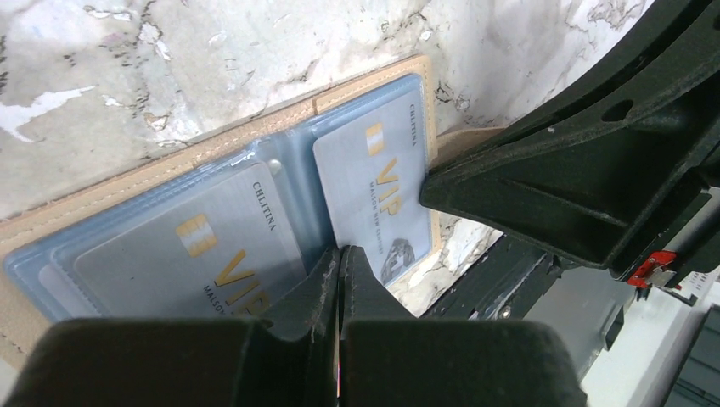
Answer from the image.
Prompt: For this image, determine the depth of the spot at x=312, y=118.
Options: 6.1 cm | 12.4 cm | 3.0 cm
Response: 12.4 cm

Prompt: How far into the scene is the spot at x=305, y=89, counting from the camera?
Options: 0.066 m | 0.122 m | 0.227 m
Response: 0.122 m

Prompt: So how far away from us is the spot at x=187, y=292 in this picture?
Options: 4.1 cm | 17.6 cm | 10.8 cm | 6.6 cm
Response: 10.8 cm

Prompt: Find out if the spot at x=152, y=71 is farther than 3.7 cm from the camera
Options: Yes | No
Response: Yes

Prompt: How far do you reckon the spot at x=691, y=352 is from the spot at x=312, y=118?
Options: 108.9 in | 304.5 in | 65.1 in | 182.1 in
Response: 108.9 in

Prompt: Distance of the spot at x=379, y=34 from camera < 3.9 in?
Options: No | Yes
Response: No

